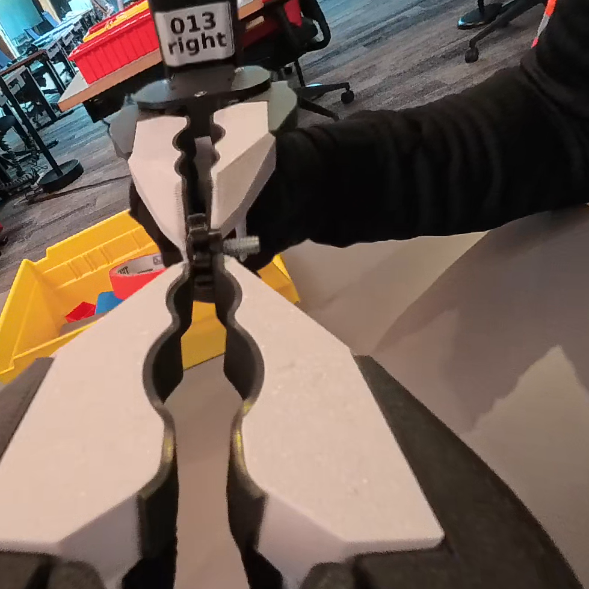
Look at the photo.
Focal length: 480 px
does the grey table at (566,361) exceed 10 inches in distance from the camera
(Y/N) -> Y.
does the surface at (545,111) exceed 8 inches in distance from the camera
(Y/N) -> Y.
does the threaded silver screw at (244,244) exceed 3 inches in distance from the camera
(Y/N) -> Y.
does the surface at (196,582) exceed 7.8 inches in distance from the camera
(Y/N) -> Y.
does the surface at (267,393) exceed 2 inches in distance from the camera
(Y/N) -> Y.
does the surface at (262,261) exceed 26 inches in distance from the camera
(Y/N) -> N.
